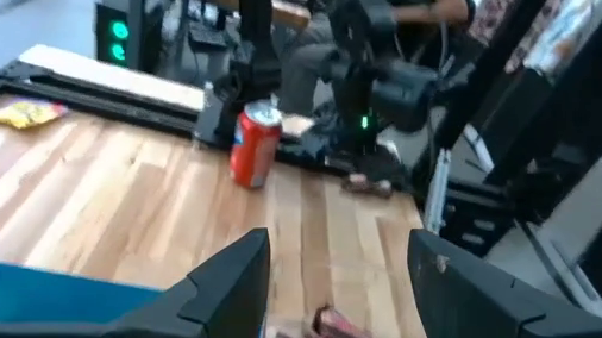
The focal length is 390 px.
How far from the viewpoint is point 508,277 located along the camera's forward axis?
0.074 m

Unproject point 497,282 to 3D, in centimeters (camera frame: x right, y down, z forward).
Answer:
(3.7, 2.2, 7.1)

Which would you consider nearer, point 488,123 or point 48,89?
point 48,89

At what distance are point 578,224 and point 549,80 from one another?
1.021 m

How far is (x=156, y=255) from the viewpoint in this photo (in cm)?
47.1

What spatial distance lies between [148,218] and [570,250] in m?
2.641

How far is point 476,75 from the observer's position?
23.71 inches

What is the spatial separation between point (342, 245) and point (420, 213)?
20.7cm

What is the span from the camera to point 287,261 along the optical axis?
524mm

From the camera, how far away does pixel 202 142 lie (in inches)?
25.96

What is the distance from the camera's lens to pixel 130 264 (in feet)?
1.476

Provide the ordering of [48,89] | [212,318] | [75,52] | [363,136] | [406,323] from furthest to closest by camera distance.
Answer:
[75,52]
[48,89]
[363,136]
[406,323]
[212,318]

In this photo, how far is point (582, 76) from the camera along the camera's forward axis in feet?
6.187

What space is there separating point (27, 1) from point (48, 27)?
42.4 cm

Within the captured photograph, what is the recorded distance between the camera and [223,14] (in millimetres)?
2885

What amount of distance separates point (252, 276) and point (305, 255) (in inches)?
18.61

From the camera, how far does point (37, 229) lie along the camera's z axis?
45.1cm

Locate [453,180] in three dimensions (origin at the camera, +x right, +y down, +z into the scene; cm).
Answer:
(31.9, 2.4, 79.7)

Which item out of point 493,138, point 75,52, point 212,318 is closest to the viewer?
point 212,318

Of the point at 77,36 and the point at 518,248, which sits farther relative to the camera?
the point at 77,36

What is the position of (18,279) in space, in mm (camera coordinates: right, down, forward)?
(-255, 100, 346)

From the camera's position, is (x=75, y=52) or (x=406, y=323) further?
(x=75, y=52)

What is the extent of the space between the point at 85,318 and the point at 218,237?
0.187 metres
